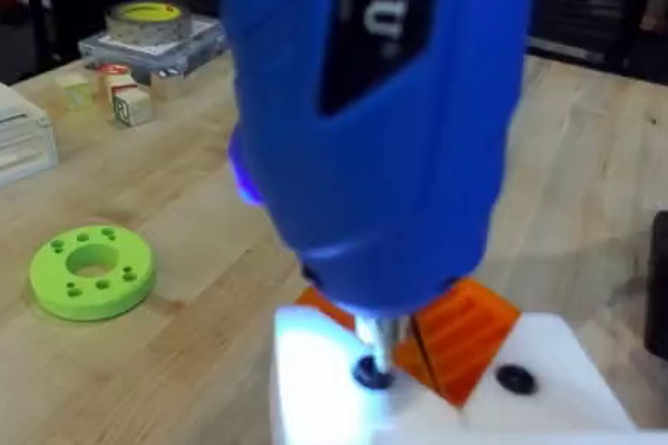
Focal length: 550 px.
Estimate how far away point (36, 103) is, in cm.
64.0
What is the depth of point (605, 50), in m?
1.487
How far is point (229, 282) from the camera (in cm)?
41.8
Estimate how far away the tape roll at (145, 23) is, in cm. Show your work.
Real size ≈ 10.8 cm
Edges: (107, 24), (190, 24)
Size in the image = 190 - 107 = 83 px
Depth = focal length × real size / size in the image = 550 × 10.8 / 83 = 71.6 cm
